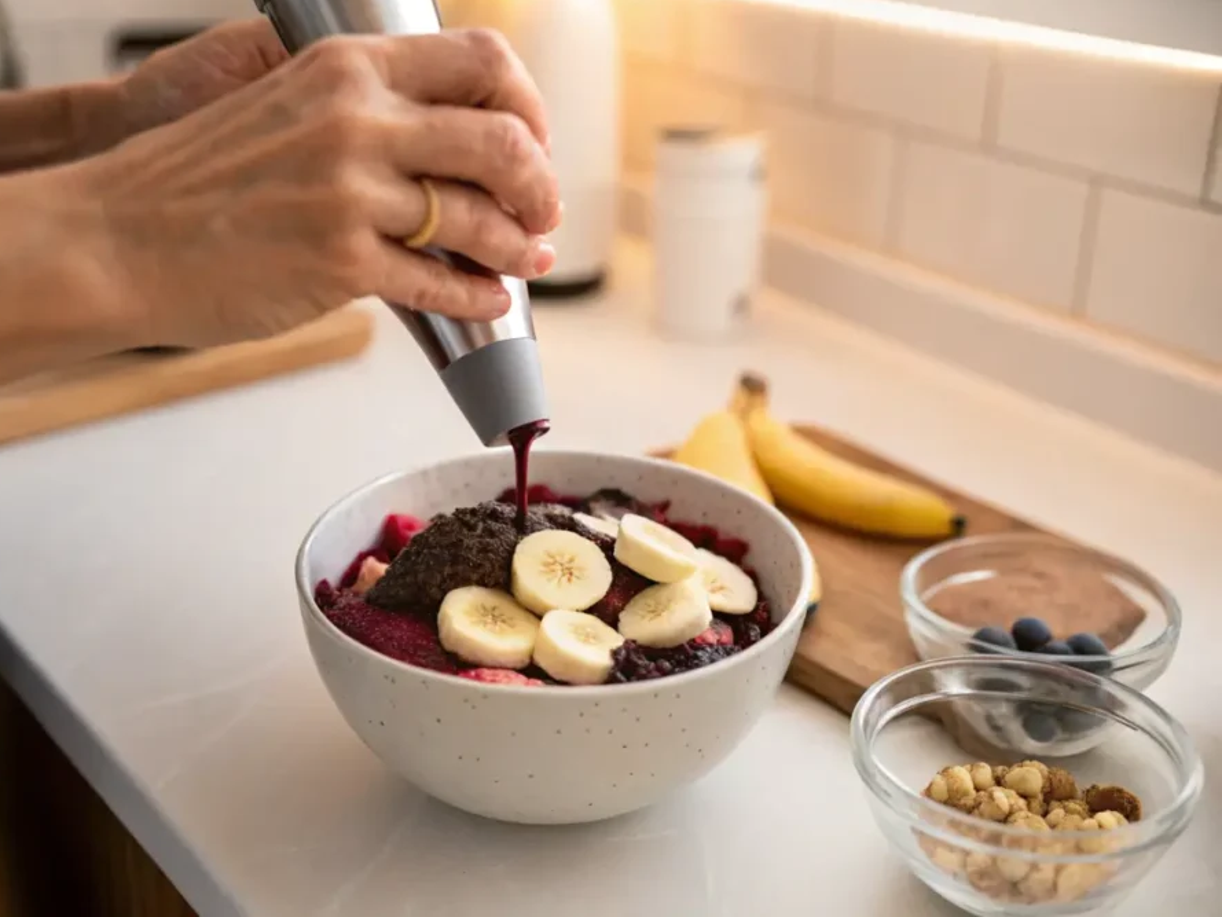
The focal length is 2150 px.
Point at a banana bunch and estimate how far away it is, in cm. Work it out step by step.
Pixel: (808, 474)
Opposite edges: (698, 425), (954, 534)
Apparent size = sqrt((954 - 698)^2 + (534 - 425)^2) = 278 px
Real size: about 11.5 cm
Depth = focal length * real size / apparent size = 2150 * 11.5 / 278 = 88.9 cm
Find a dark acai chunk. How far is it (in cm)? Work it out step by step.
Pixel: (459, 554)
Opposite edges: (369, 602), (561, 506)
Apparent size = sqrt((561 - 369)^2 + (602 - 506)^2) = 215 px
Real size: about 7.1 cm
Depth = focal length * real size / apparent size = 2150 * 7.1 / 215 = 71.0 cm
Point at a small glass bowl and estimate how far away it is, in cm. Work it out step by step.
Pixel: (1009, 564)
Opposite edges: (903, 575), (1164, 668)
Apparent size = sqrt((1164 - 903)^2 + (668 - 575)^2) = 277 px
Real size: about 10.0 cm
Depth = focal length * real size / apparent size = 2150 * 10.0 / 277 = 77.6 cm
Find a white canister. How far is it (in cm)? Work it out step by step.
Pixel: (708, 230)
Opposite edges: (703, 340), (711, 132)
Apparent size = sqrt((711 - 703)^2 + (340 - 132)^2) = 208 px
Real size: about 10.6 cm
Depth = focal length * real size / apparent size = 2150 * 10.6 / 208 = 109.6 cm
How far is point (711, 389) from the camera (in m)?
1.04
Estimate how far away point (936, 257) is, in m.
1.06
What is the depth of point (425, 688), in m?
0.65
